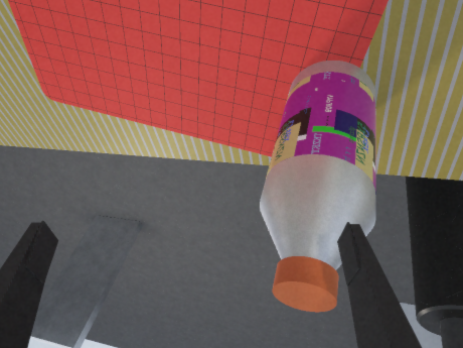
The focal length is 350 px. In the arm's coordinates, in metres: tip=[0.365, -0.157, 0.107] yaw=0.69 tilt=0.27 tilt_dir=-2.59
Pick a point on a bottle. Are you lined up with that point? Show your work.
Bottle: at (320, 180)
Spot straight below the gripper: (277, 24)
Error right in the image ≈ 0.043 m
Error up in the image ≈ -0.020 m
Image right, in the arm's axes = (cos(yaw), sin(yaw)) = (cos(0.69), sin(0.69)) = (0.771, 0.637)
Image up, in the arm's axes = (-sin(yaw), cos(yaw)) = (-0.637, 0.771)
Move = error right × image right + error up × image up = 0.043 × (0.771, 0.637) + (-0.020) × (-0.637, 0.771) = (0.046, 0.012) m
New position = tip + move = (0.365, -0.157) + (0.046, 0.012) = (0.411, -0.145) m
Distance to move = √(0.046² + 0.012²) = 0.048 m
Lined up (within 0.02 m)? 0.048 ≥ 0.02, so no
